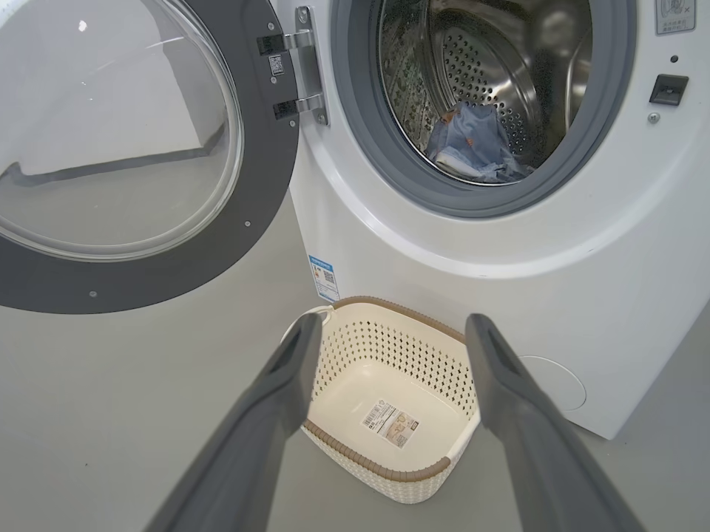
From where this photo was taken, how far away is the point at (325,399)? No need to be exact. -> around 58 cm
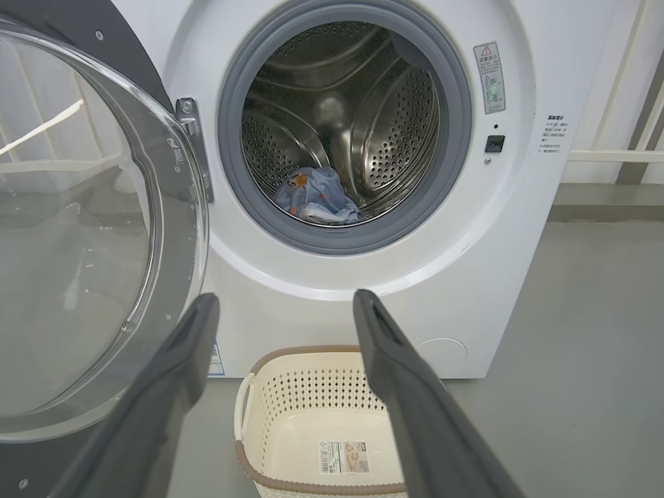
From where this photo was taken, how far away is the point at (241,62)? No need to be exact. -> around 36 cm
